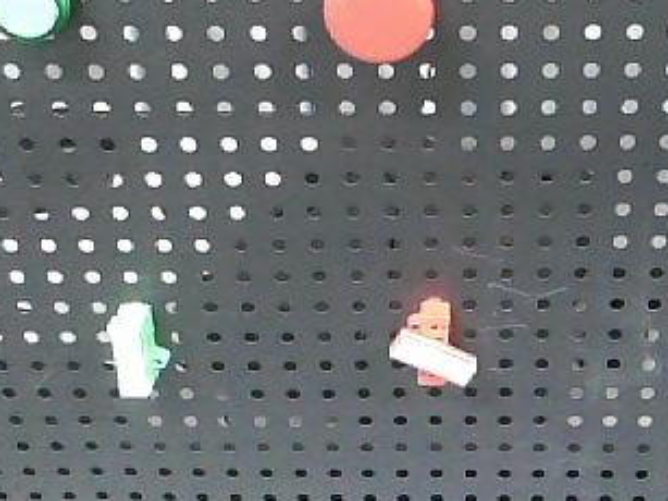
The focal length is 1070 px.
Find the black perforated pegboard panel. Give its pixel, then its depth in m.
(662, 112), 0.418 m
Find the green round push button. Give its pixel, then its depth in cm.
(29, 1), 38.6 cm
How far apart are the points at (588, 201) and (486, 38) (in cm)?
8.2
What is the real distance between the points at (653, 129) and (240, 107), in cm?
16.2
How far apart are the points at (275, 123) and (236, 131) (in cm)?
1.6
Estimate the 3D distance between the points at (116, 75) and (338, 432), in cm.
19.2
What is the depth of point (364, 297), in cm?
45.6
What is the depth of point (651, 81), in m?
0.411
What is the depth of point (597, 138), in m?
0.424
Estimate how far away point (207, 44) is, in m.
0.404
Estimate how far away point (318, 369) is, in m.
0.474
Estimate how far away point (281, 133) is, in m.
0.421
